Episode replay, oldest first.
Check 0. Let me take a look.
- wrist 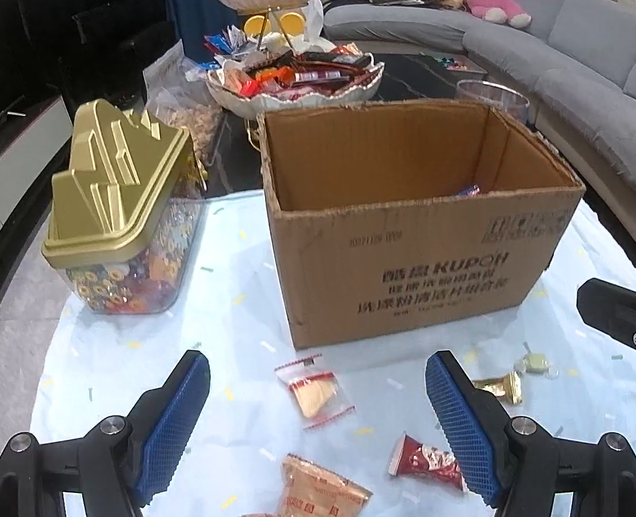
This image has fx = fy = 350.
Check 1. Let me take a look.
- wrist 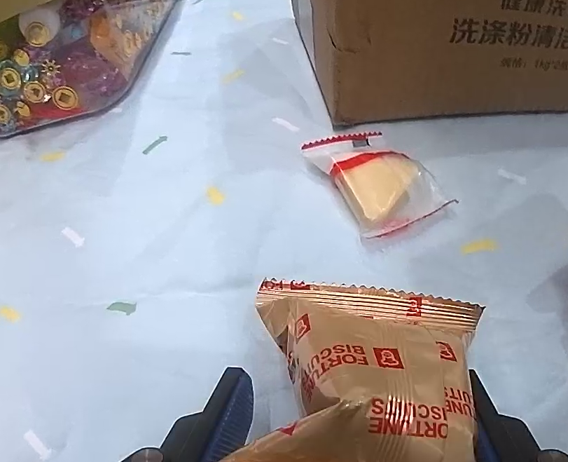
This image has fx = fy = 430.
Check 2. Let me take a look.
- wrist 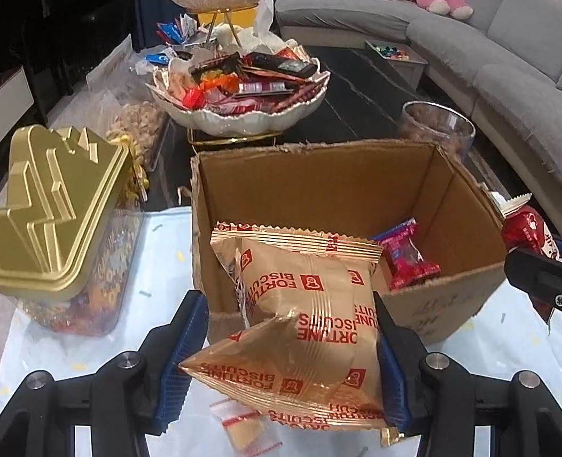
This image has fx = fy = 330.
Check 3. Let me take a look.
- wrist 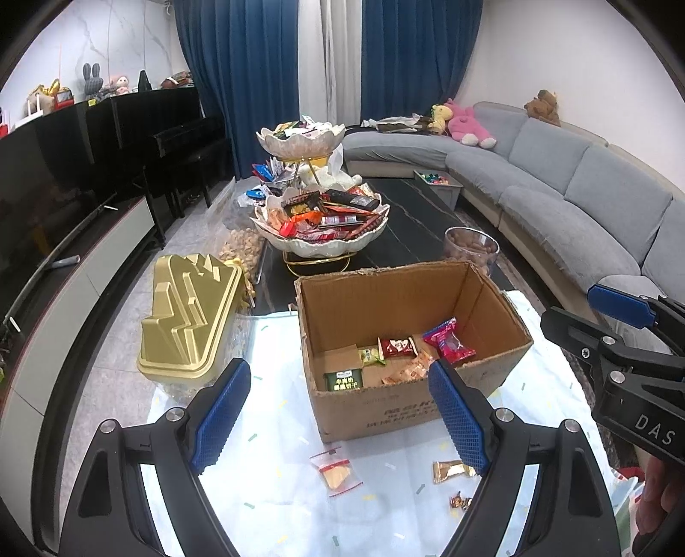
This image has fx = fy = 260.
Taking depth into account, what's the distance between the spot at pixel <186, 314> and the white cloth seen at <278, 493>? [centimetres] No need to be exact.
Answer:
24
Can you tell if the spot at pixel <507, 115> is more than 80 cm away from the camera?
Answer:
yes
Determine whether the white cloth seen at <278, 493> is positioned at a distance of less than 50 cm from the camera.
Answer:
yes
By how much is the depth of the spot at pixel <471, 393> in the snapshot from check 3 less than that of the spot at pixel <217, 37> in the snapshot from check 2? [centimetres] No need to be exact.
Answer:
65
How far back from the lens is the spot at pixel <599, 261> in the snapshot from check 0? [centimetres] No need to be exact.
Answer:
34
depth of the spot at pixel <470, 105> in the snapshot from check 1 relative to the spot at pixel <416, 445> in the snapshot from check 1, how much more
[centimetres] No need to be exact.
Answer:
13
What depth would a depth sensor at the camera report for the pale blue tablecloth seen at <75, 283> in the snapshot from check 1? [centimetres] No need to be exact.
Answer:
17
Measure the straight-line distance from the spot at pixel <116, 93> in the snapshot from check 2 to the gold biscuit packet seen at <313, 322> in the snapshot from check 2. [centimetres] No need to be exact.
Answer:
50
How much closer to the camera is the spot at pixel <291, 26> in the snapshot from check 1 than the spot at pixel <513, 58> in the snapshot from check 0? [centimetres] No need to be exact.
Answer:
86
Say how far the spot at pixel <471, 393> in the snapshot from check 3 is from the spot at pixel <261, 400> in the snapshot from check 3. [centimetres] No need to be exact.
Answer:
32
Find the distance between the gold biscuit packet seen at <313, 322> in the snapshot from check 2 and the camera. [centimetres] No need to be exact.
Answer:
8
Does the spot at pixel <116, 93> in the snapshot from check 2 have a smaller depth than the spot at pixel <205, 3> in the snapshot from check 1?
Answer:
no
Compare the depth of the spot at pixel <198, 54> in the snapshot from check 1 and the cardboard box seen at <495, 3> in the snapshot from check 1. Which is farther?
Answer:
spot at pixel <198, 54> in the snapshot from check 1
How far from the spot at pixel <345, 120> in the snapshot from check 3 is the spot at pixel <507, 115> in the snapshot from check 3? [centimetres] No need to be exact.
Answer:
154
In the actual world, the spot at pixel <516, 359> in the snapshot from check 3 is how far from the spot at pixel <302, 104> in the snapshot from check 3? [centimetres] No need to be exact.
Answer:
253
